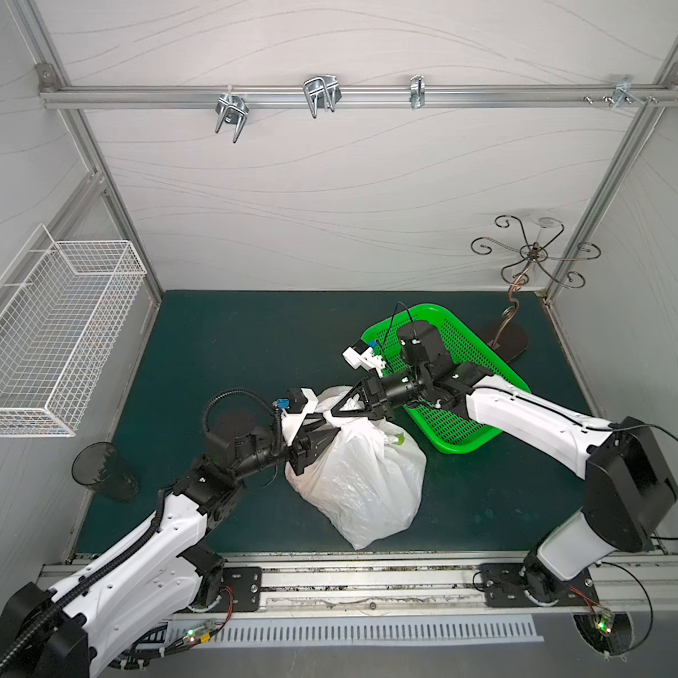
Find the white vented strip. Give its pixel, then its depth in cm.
(530, 630), 71.5 cm
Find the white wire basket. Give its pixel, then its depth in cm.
(27, 361), 69.2 cm
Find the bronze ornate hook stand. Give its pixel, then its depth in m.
(505, 338), 1.072 m
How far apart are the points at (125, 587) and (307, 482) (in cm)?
36.4
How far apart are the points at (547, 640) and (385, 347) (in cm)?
57.3
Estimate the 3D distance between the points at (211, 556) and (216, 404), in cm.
29.8
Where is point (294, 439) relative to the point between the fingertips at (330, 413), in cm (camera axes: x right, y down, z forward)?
-5.6, 2.8, -6.5
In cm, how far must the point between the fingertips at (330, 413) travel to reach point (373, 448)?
9.6
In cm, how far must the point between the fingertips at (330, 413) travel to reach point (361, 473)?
11.6
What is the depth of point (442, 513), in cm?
84.2
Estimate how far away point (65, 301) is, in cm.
77.9
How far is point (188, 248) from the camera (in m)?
1.14
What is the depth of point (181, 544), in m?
0.54
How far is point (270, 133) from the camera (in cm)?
89.7
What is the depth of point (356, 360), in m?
0.75
